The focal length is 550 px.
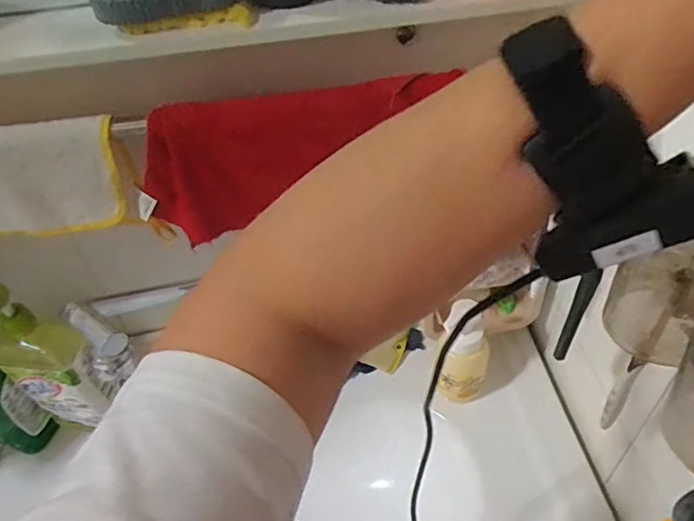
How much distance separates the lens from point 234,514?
0.610 feet

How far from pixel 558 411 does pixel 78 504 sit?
655 millimetres

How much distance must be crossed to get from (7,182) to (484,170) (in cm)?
49.2

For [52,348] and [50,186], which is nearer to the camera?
[50,186]

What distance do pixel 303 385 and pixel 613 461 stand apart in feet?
1.787

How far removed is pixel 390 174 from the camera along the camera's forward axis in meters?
0.214

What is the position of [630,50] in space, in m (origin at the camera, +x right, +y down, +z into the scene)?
(0.091, -0.067, 0.183)

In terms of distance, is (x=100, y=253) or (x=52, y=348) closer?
(x=52, y=348)

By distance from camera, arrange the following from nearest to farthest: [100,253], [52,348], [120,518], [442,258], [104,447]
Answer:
[120,518] → [104,447] → [442,258] → [52,348] → [100,253]

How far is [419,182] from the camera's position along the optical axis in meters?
0.210

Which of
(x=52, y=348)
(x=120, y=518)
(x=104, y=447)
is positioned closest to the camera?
(x=120, y=518)

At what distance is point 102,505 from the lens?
6.92 inches

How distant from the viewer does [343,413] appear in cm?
78.3

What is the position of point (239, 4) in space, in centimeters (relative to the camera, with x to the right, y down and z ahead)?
(-8.7, -20.6, 46.1)

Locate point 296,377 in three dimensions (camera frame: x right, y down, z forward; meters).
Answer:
(-0.022, 0.051, 0.236)

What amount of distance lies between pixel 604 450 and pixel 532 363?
151 millimetres

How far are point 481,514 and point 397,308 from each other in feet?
1.695

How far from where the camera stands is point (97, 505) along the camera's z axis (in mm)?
176

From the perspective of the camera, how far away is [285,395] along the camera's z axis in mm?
236

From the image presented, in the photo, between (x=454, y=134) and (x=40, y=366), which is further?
(x=40, y=366)

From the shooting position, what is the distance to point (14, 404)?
0.669 m

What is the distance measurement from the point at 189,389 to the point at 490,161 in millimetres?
139

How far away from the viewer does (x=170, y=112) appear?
490 millimetres
